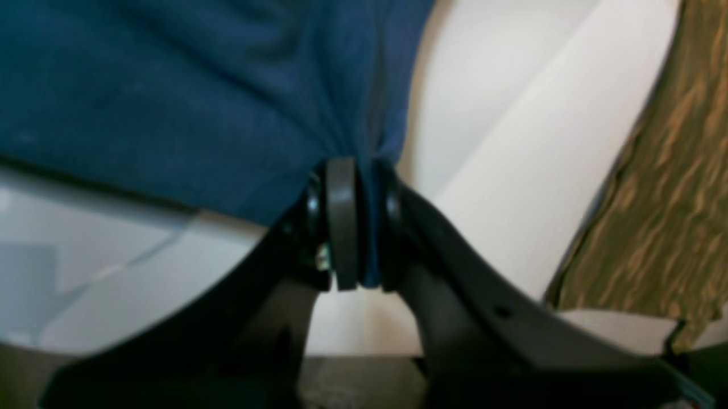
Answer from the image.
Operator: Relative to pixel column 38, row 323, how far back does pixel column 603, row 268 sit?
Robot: Pixel column 603, row 268 sits 17.9 cm further back.
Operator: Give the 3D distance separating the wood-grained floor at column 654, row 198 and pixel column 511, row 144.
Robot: Around 23.1 cm.
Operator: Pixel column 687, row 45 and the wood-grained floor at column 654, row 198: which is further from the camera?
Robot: The wood-grained floor at column 654, row 198.
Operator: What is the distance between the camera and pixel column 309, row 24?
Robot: 14.7 cm.
